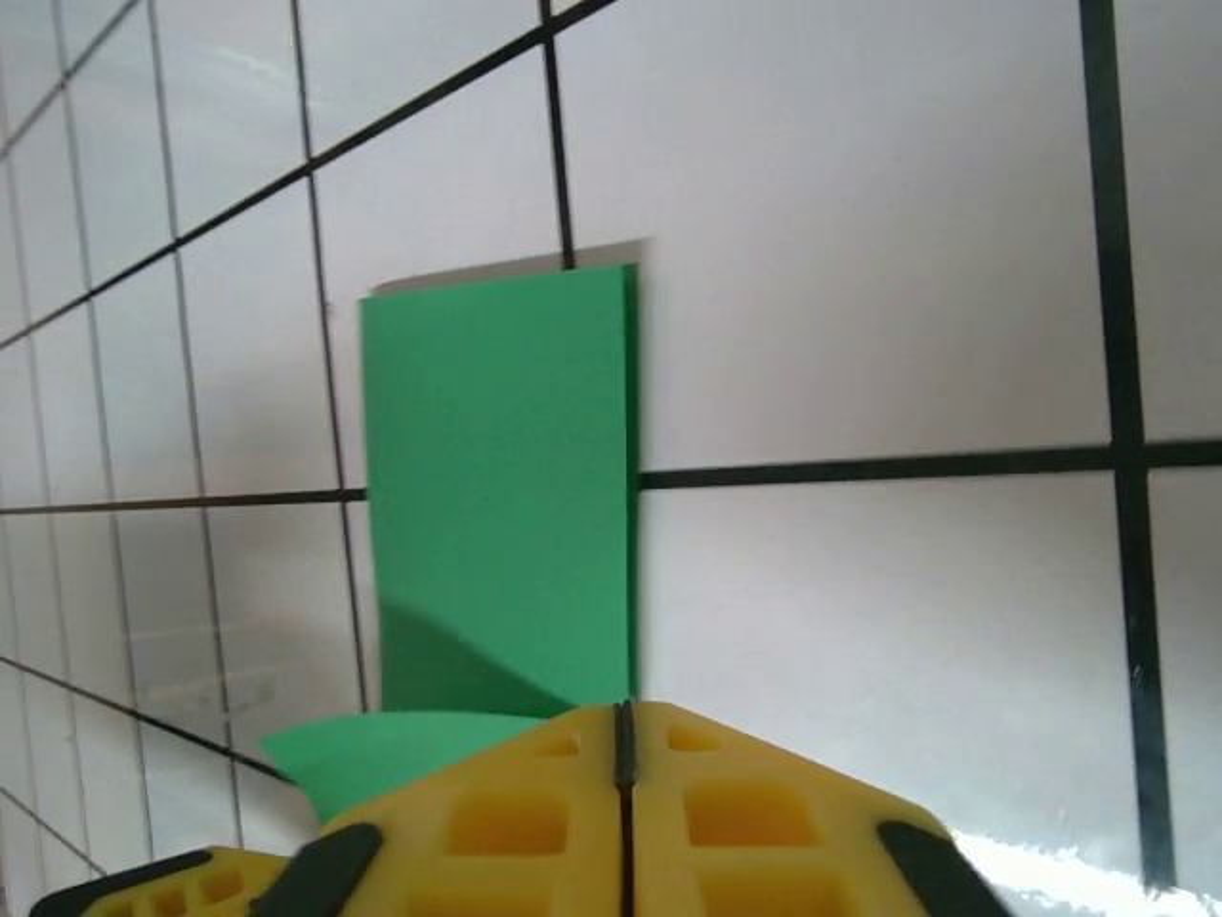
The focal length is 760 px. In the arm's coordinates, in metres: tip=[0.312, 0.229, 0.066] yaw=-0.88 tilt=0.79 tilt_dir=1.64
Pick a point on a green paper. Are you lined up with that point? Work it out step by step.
Green paper: pixel (499, 383)
Going straight down, the gripper lands at: (821, 643)
Offset right in the picture ~ -0.080 m
Offset up in the picture ~ 0.052 m
Picture right, in the arm's axes = (cos(yaw), sin(yaw)) = (cos(-0.88), sin(-0.88)) = (0.637, -0.771)
Picture up, in the arm's axes = (-sin(yaw), cos(yaw)) = (0.771, 0.637)
Move = offset right * picture right + offset up * picture up = -0.080 * (0.637, -0.771) + 0.052 * (0.771, 0.637) = (-0.011, 0.095) m
Goal = tip + move = (0.312, 0.229) + (-0.011, 0.095) = (0.301, 0.324) m
Length of the move = sqrt((-0.011)**2 + 0.095**2) = 0.096 m
Lined up (within 0.02 m)? 0.096 >= 0.02, so no
